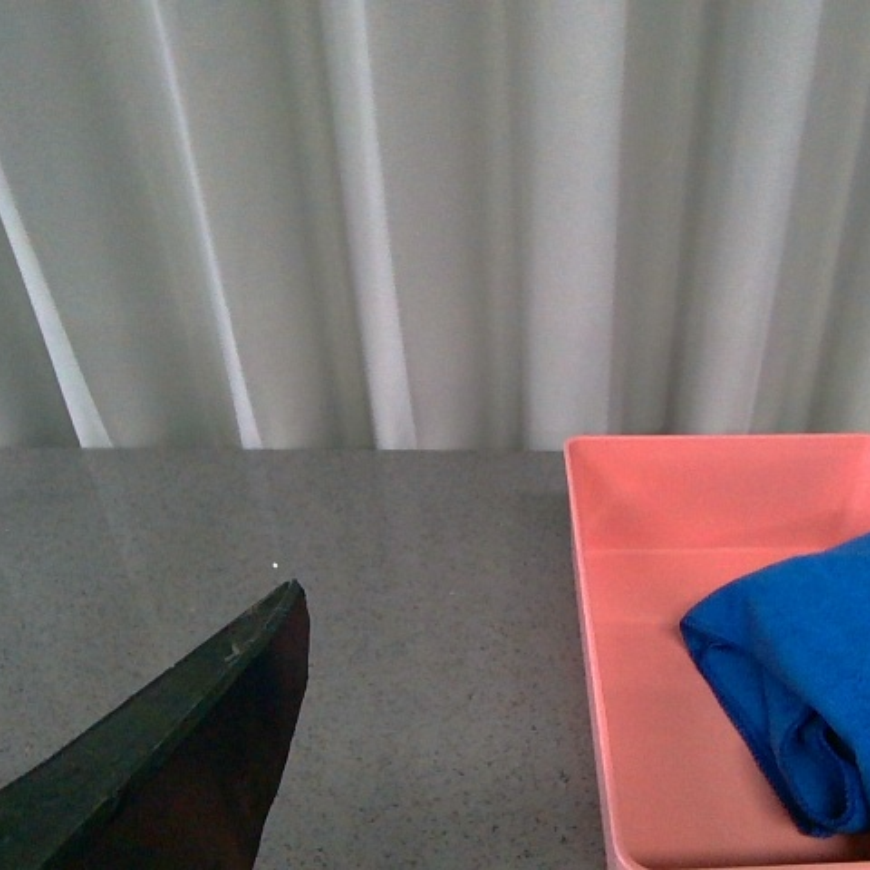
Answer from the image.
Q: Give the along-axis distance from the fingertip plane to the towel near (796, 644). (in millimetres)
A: approx. 212 millimetres
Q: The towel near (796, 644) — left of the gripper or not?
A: nope
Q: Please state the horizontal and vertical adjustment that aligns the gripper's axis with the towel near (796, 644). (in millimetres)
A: right 134 millimetres / down 224 millimetres
